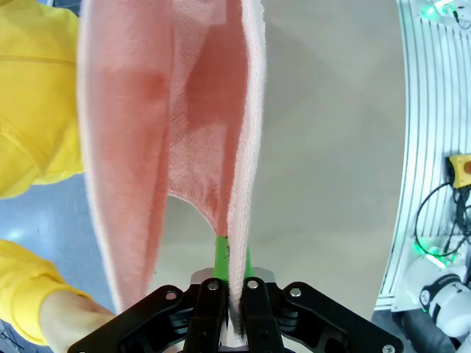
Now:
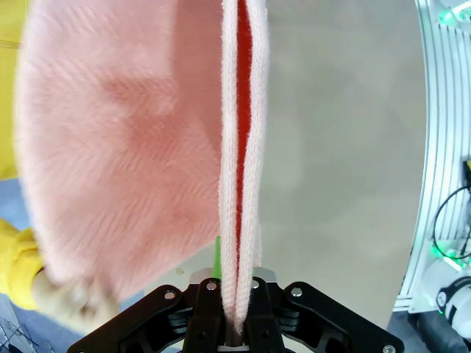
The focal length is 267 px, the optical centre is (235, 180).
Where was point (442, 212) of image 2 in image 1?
[424, 209]
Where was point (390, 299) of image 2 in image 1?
[372, 298]
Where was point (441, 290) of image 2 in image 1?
[425, 288]
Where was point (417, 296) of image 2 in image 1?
[400, 295]
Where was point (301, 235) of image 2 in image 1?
[276, 235]
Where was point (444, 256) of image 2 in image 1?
[426, 253]
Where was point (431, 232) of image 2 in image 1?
[413, 229]
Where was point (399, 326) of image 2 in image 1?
[384, 324]
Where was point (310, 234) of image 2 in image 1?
[286, 233]
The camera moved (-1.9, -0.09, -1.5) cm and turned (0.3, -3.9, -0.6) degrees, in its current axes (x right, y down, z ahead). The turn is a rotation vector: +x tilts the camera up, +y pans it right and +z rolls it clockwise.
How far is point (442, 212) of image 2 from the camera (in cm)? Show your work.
Same point in image 1: (424, 209)
Lens distortion: too large to triangulate
Depth by eye: about 56.4 cm
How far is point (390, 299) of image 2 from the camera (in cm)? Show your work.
Same point in image 1: (372, 298)
Lens distortion: too large to triangulate
Depth by eye: about 49.1 cm
